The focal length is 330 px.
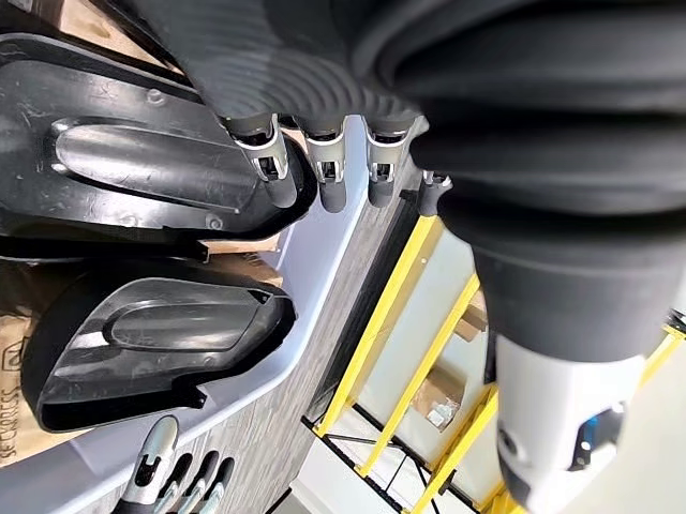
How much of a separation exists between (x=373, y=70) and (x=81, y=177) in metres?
0.33

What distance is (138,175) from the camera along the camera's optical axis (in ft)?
1.04

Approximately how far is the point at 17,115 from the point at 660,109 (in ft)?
1.16

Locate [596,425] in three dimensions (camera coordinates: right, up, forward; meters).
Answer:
(0.045, -0.027, 0.062)

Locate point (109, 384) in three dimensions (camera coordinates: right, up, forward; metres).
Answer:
(-0.237, -0.107, 0.332)

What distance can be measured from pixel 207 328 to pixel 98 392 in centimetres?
11.2

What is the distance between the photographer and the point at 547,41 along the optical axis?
41 mm

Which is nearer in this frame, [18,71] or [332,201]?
[332,201]

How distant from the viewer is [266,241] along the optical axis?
46.4 cm

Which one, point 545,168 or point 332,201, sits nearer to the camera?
point 545,168

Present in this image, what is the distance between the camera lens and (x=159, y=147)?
12.46 inches

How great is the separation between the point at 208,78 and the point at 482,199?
7.3 cm

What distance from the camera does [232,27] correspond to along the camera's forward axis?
0.07 m

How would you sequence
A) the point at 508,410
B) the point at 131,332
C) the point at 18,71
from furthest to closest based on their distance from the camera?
the point at 131,332, the point at 18,71, the point at 508,410

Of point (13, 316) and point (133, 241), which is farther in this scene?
point (133, 241)

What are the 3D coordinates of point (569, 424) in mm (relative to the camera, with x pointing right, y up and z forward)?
(40, -27, 62)

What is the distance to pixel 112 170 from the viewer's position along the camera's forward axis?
0.984 feet

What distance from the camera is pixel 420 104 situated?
0.202ft

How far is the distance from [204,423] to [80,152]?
0.952 ft

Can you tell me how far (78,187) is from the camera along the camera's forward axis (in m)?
0.29

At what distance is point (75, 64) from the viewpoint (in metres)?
0.24

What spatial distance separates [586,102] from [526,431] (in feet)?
0.19

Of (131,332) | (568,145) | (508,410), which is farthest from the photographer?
(131,332)
